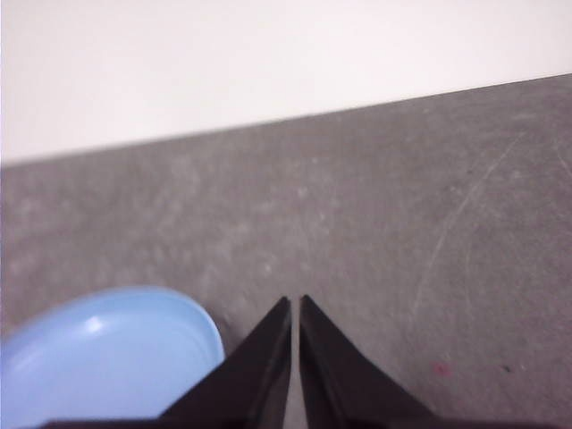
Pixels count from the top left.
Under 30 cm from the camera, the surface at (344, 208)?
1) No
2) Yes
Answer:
1
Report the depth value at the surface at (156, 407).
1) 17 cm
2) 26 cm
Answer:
2
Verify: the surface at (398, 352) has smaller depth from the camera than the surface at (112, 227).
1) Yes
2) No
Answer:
1
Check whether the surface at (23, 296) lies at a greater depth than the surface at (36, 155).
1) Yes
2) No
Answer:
2
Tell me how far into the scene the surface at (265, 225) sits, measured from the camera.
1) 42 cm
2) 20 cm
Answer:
1
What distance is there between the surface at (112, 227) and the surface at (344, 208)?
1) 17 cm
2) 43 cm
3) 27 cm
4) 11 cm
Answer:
3
